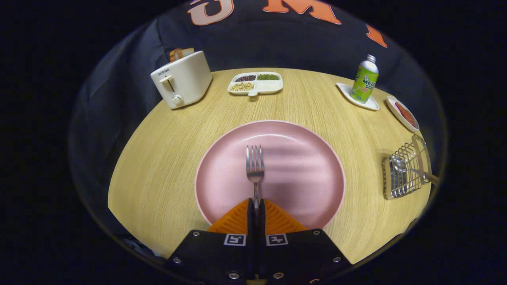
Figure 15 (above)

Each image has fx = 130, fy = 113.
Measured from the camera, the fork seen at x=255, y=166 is 191 millimeters away.
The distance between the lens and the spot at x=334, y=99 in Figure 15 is 298 millimeters.
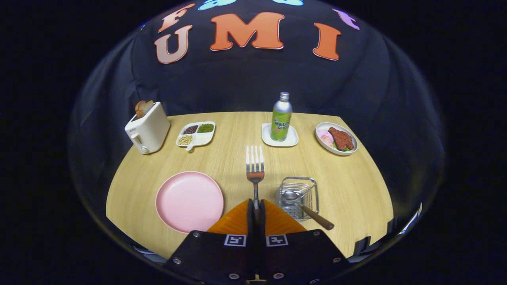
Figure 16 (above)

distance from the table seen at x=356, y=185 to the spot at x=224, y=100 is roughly 767 millimeters
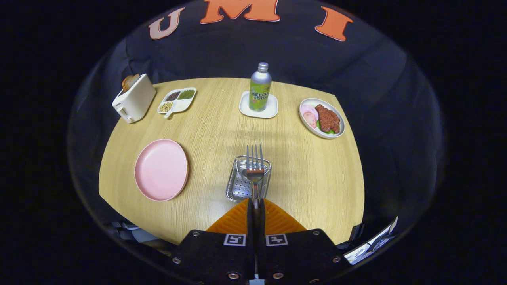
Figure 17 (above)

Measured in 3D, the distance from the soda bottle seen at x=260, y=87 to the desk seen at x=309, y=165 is 294 millimeters.
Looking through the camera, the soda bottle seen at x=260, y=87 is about 318 millimeters away.
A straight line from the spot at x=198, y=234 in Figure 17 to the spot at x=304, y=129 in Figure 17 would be 432 millimeters long.
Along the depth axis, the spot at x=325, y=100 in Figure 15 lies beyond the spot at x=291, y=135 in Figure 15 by 78 millimeters.
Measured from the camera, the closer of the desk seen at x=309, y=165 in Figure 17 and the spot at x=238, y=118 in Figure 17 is the desk seen at x=309, y=165 in Figure 17.
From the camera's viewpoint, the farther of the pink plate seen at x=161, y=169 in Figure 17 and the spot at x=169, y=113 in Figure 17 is the spot at x=169, y=113 in Figure 17.
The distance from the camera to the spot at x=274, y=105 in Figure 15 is 297 millimeters.
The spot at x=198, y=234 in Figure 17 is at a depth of 61 millimeters.
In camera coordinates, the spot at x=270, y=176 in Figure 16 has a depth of 366 millimeters.
